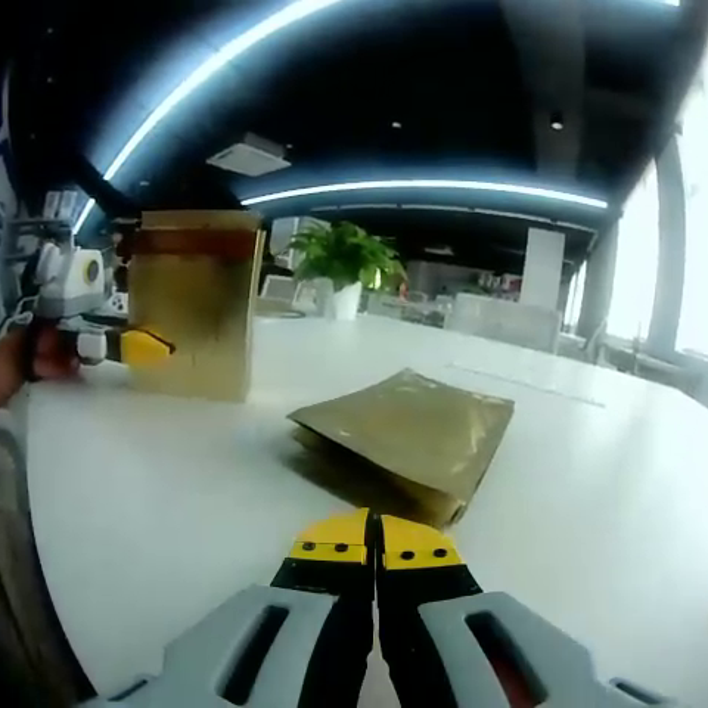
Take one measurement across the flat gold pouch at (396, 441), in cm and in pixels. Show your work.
Physical size ≈ 12.6 cm
Endpoints: (295, 410), (486, 469)
Apparent size = √((486 - 295)² + (469 - 410)²) = 200 px
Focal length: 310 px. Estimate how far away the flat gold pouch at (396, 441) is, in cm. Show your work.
Distance from the camera = focal length × physical size / apparent size = 310 × 12.6 / 200 = 19.5 cm
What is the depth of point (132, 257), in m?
0.20
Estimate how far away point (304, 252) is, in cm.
87.8
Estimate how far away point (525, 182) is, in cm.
319.9
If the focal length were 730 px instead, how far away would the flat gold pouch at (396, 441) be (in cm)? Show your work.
Distance from the camera = focal length × physical size / apparent size = 730 × 12.6 / 200 = 46.0 cm
